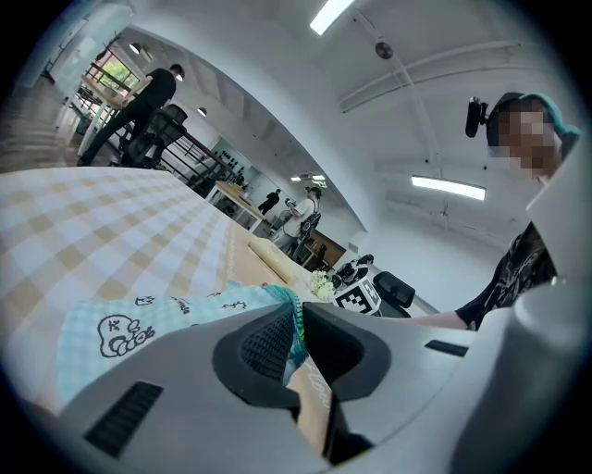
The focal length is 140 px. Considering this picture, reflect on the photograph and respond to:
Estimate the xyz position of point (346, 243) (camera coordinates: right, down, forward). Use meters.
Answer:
(1.582, 0.208, 4.120)

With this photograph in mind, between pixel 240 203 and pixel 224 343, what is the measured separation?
187.0 centimetres

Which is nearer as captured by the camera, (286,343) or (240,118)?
(286,343)

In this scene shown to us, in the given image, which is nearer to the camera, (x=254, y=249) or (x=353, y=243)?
(x=254, y=249)

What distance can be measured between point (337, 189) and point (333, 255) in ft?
6.924

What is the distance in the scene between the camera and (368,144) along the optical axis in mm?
2719

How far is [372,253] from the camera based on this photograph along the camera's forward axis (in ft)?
11.227

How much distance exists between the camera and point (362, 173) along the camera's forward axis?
3026 millimetres

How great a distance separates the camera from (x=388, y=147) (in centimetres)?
237.8

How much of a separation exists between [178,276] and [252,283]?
0.181 m

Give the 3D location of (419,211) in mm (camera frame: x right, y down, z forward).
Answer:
(3088, -612, 2759)

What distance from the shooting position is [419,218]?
2893mm

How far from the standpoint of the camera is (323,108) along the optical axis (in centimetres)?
218.5

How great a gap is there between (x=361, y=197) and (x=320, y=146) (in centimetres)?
160.9

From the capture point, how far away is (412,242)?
9.201 ft

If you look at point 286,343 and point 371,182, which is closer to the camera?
point 286,343

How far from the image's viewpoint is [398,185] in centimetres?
292.6

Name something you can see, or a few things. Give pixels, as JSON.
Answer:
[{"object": "pouch fabric", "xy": [158, 314]}]
